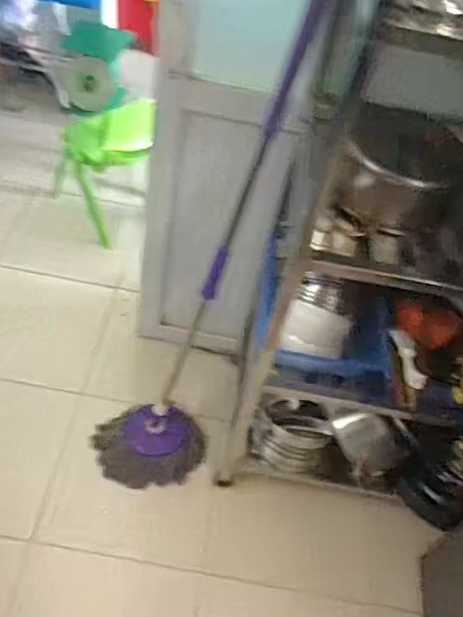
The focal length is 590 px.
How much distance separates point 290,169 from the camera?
1173 mm

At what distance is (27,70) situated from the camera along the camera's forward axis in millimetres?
2561

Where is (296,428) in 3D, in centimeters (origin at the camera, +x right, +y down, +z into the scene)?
(15.2, 27.8, 139.8)

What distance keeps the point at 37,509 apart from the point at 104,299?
0.66 m

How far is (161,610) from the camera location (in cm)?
132.2

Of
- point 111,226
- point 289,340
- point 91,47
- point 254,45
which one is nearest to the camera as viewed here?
point 254,45

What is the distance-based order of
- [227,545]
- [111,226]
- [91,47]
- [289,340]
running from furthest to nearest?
[91,47] → [111,226] → [227,545] → [289,340]

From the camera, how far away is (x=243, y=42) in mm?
1071

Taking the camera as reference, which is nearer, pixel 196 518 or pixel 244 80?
pixel 244 80

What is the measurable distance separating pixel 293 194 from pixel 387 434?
1.832ft

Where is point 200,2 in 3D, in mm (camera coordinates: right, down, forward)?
(-57, -551, 1050)

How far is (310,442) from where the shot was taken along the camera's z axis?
4.591 ft

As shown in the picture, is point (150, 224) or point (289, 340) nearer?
point (289, 340)

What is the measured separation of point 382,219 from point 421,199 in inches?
2.76

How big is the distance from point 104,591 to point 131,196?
45.07 inches

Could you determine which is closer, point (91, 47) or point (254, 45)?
point (254, 45)

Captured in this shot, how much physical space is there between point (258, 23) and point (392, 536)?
1.17m

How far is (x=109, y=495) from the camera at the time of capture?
4.744 ft

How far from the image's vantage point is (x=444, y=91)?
1.08 meters

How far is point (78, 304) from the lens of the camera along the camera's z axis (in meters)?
1.83

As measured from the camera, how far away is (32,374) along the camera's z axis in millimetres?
1710

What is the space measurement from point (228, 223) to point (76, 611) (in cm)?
90.7

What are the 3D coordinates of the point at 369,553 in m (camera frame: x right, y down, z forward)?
(0.327, 0.578, 1.439)
